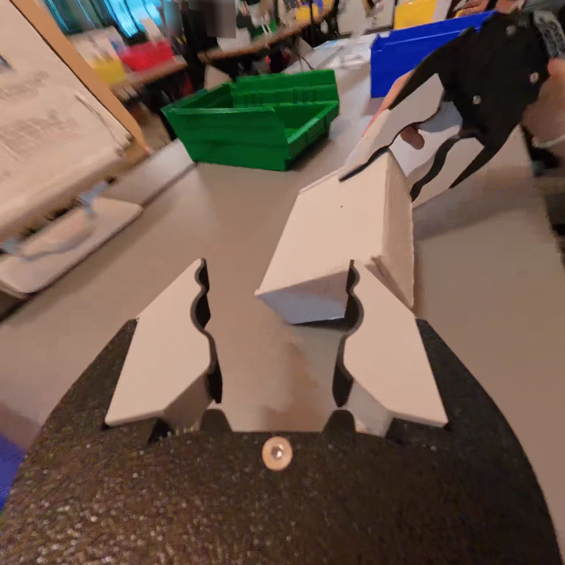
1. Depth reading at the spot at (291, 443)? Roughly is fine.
Around 5 cm.
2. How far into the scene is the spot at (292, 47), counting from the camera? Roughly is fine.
Around 351 cm.
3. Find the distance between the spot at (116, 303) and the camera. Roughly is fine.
Around 30 cm.
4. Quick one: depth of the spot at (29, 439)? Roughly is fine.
Around 21 cm.
